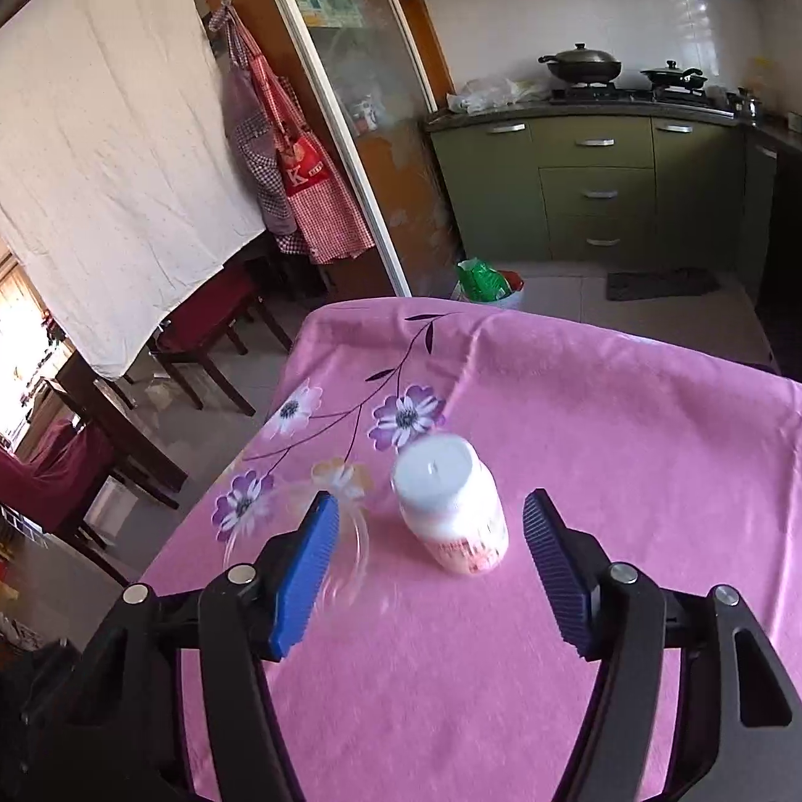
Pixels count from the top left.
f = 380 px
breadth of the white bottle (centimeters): 4
